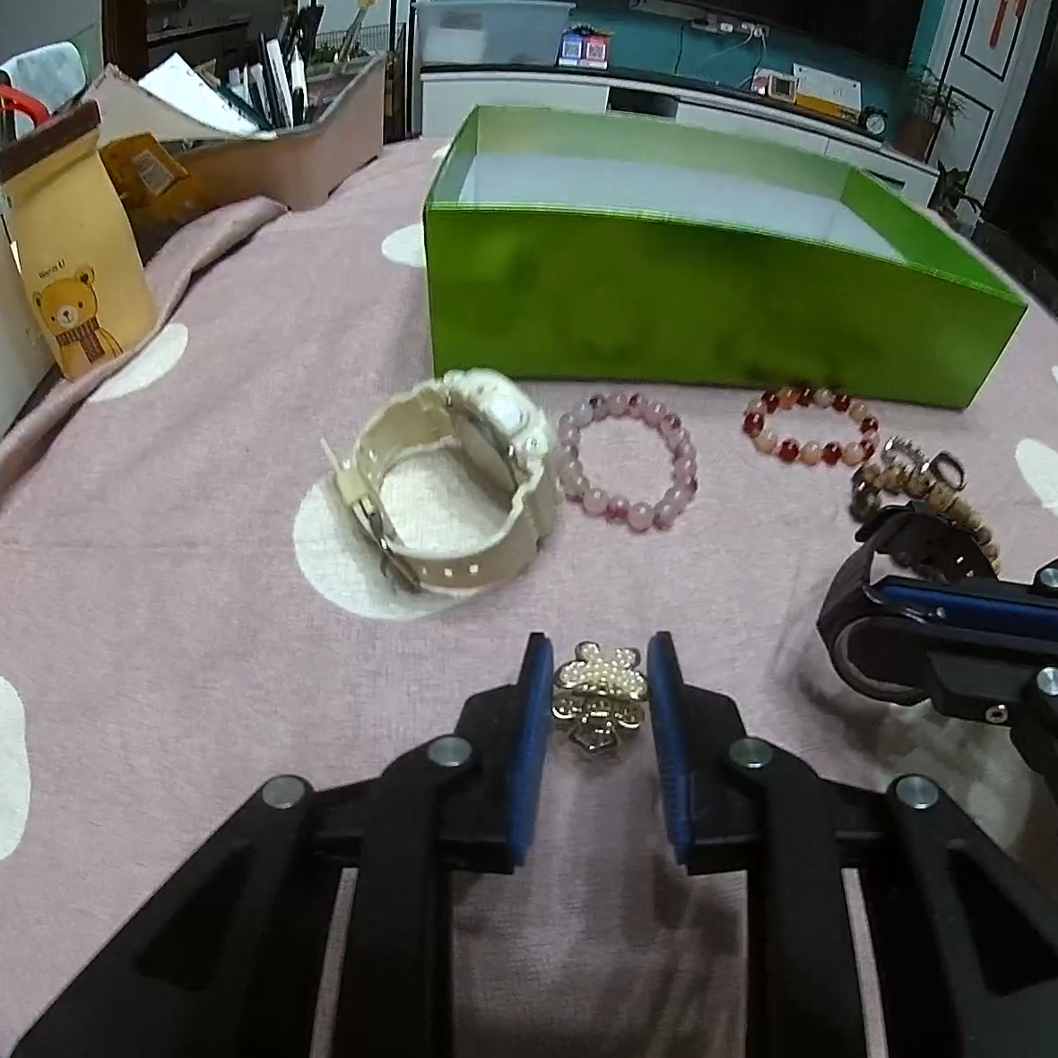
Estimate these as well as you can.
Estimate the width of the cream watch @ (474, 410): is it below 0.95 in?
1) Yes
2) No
2
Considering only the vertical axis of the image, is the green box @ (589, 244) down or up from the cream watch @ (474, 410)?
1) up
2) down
1
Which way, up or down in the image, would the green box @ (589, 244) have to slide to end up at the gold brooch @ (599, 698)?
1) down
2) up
1
